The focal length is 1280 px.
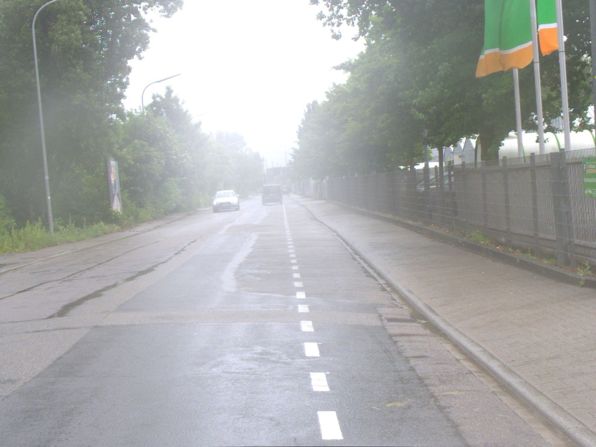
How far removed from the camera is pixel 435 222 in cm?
3540

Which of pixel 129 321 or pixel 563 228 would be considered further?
pixel 563 228

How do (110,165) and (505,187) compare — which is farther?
(110,165)

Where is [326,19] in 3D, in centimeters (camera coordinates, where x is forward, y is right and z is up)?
(2810, 63, 445)

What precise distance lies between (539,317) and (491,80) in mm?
14048

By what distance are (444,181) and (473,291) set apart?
15.2 meters

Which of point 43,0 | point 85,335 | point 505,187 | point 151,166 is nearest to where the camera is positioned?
point 85,335

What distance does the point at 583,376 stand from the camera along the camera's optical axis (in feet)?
33.2

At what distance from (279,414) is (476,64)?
19617mm

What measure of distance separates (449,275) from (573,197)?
4.00 metres

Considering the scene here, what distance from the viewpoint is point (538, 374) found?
10.5 m

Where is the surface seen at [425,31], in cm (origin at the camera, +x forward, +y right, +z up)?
(2826, 283, 423)

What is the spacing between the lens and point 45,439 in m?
7.78

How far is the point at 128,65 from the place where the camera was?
6224 centimetres

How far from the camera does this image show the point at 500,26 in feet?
92.1

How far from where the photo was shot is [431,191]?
3651 cm

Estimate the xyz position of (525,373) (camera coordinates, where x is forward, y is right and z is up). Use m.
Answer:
(10.64, 1.90, -1.24)

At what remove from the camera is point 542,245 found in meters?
20.5

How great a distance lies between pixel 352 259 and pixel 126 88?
126 feet

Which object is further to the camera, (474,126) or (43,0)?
(43,0)

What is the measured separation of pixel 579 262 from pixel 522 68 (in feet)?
20.9

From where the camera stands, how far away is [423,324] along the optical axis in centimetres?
1523

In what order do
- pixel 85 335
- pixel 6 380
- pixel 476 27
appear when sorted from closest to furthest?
pixel 6 380, pixel 85 335, pixel 476 27
